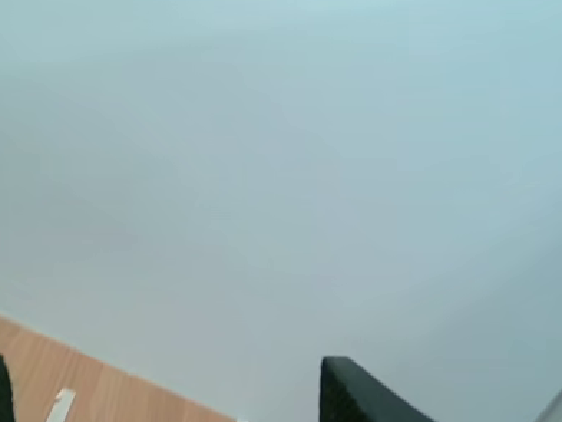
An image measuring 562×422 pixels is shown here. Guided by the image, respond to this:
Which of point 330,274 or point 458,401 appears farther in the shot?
point 458,401

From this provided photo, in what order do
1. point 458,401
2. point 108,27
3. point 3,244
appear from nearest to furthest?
point 108,27 < point 3,244 < point 458,401

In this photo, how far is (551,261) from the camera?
51.0cm

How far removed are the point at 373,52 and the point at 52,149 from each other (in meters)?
0.268

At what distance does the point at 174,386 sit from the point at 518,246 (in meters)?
0.336

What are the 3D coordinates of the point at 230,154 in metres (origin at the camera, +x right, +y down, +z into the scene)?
(-0.042, -0.046, 0.455)

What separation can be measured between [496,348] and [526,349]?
0.029m

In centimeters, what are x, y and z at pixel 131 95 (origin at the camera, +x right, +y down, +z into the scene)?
(-11.9, -9.2, 43.5)

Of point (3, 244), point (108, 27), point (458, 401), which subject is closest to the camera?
point (108, 27)

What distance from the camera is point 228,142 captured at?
0.452 m

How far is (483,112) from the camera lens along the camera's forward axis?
0.463m

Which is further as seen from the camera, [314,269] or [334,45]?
[314,269]

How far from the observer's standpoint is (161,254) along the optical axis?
18.76 inches

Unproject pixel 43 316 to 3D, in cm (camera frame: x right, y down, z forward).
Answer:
(-21.6, 9.6, 48.5)

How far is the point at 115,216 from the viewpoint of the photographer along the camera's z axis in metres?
0.463

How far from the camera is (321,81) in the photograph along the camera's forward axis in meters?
0.444

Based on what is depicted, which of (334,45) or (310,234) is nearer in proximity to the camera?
(334,45)

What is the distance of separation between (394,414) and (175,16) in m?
0.392

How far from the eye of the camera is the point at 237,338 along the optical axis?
1.661ft

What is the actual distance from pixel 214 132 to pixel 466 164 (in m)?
0.210

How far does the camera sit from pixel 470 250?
500mm

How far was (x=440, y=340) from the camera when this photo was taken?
52.5 centimetres

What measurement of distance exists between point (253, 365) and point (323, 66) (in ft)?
0.898
